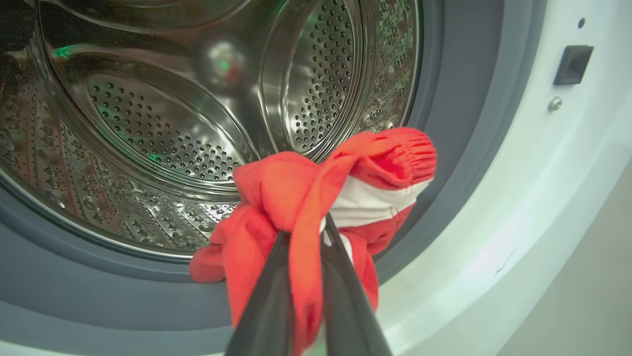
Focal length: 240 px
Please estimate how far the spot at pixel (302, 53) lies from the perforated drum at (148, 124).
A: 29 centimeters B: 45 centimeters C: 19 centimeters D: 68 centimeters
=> A
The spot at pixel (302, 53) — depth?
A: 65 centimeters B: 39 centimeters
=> B
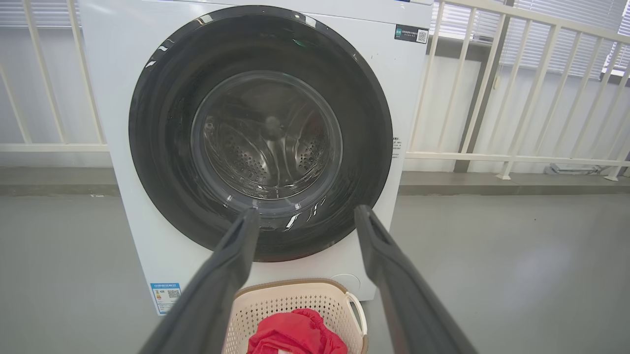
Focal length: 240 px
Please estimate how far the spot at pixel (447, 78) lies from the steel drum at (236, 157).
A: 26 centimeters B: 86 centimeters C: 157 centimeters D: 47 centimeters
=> C
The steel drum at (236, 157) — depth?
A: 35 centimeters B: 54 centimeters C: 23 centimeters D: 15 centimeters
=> B
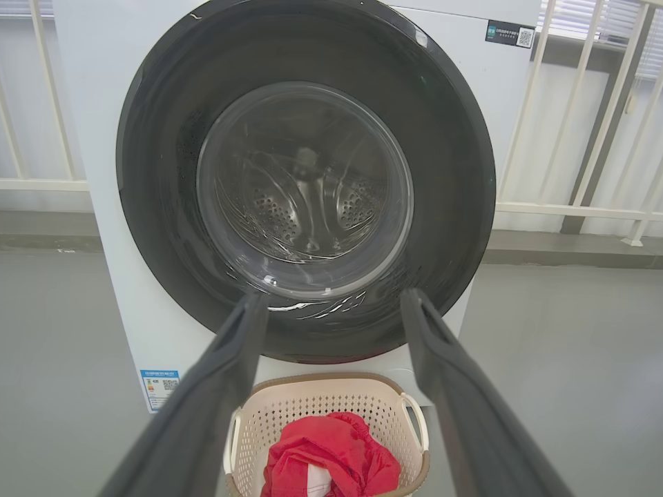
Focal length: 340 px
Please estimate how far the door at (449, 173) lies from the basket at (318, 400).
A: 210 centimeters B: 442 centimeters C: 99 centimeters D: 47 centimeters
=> D
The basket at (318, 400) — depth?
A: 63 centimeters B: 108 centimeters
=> A
